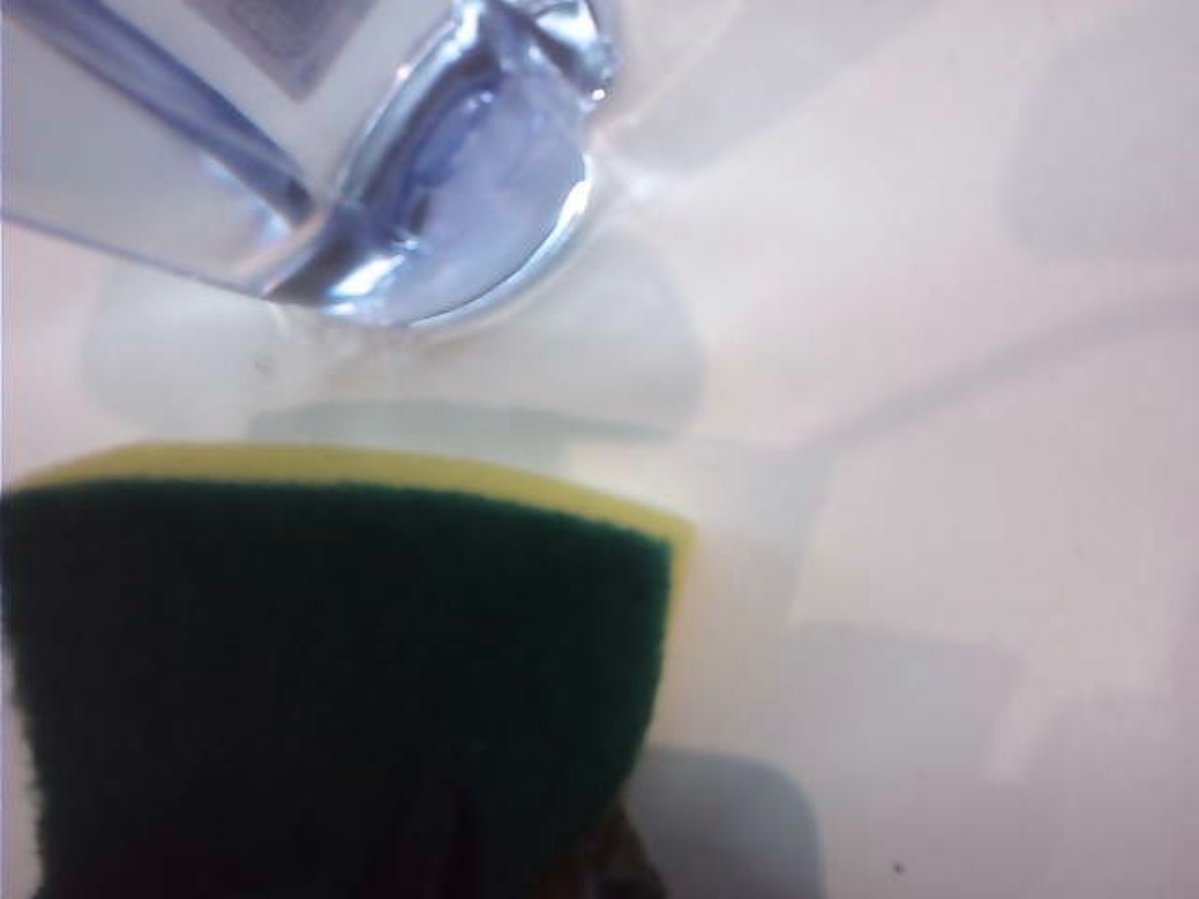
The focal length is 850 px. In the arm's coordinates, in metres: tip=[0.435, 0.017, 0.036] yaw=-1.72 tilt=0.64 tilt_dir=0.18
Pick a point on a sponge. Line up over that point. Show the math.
Sponge: at (323, 673)
Where the gripper would land: (530, 778)
Gap right in the picture ≈ -0.024 m
Gap up in the picture ≈ 0.011 m
Picture right, in the arm's axes = (cos(yaw), sin(yaw)) = (cos(-1.72), sin(-1.72)) = (-0.149, -0.989)
Picture up, in the arm's axes = (-sin(yaw), cos(yaw)) = (0.989, -0.149)
Move = gap right × picture right + gap up × picture up = -0.024 × (-0.149, -0.989) + 0.011 × (0.989, -0.149) = (0.014, 0.022) m
Target = tip + move = (0.435, 0.017) + (0.014, 0.022) = (0.449, 0.039) m
Distance to move = √(0.014² + 0.022²) = 0.026 m
Lined up before the move (within 0.02 m)? 0.026 ≥ 0.02, so no
